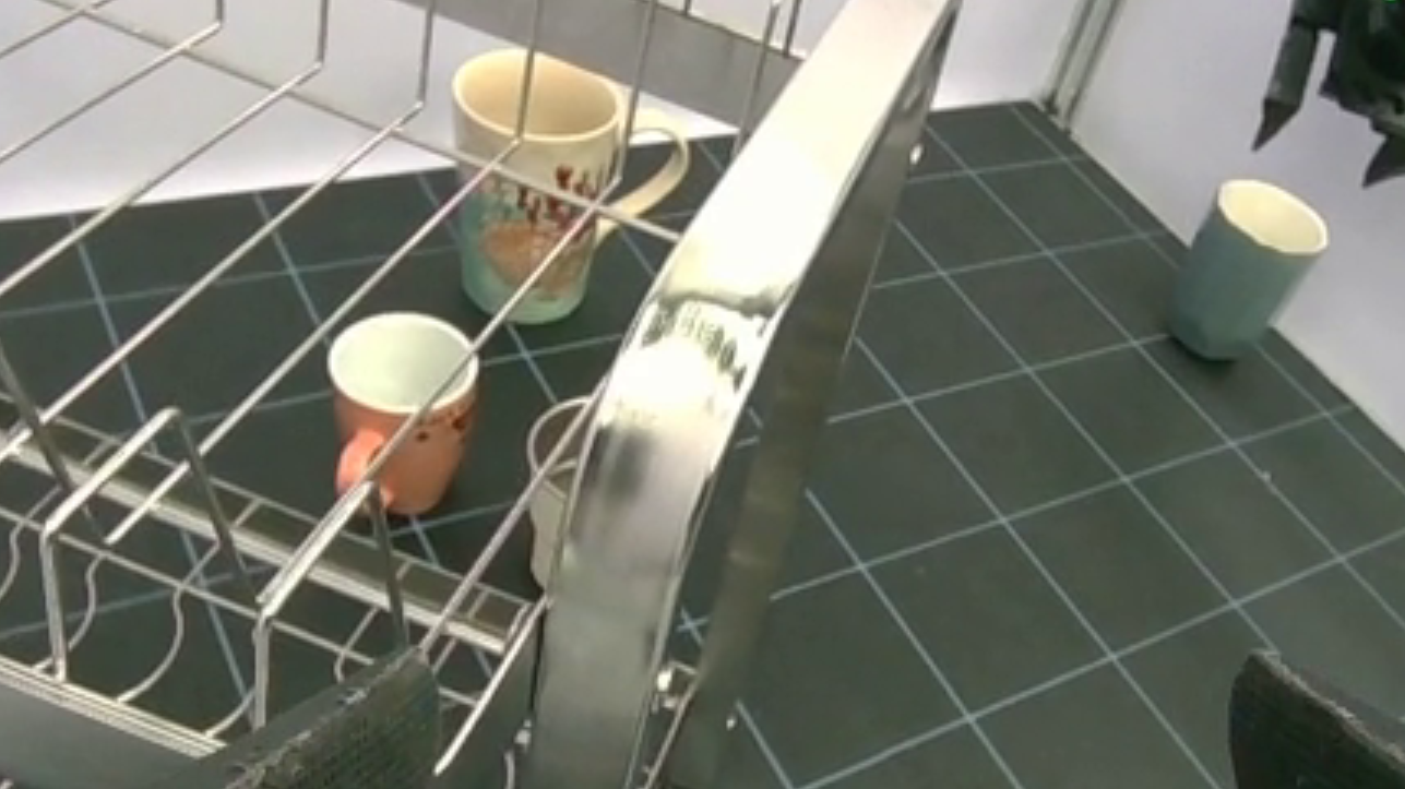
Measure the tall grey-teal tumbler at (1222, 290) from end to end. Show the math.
Physical size ≈ 12.7 cm
Opposite edges: (1186, 346), (1287, 194)
Size in the image = √((1287 − 1186)² + (346 − 194)²) = 182 px
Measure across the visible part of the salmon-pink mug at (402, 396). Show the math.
Physical size ≈ 10.1 cm
Opposite edges: (402, 312), (402, 512)
Size in the image = 512 − 312 = 200 px
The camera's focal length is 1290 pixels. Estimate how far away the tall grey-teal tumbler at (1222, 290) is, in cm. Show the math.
Distance from the camera = focal length × physical size ÷ size in the image = 1290 × 12.7 ÷ 182 = 90.0 cm
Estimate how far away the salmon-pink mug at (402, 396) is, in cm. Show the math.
Distance from the camera = focal length × physical size ÷ size in the image = 1290 × 10.1 ÷ 200 = 65.1 cm
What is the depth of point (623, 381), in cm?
18.1
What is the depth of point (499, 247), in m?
0.750
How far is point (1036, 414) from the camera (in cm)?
86.1
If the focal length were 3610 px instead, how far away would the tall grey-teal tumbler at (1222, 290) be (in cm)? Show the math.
Distance from the camera = focal length × physical size ÷ size in the image = 3610 × 12.7 ÷ 182 = 251.9 cm
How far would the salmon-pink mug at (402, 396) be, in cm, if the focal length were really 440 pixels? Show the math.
Distance from the camera = focal length × physical size ÷ size in the image = 440 × 10.1 ÷ 200 = 22.2 cm
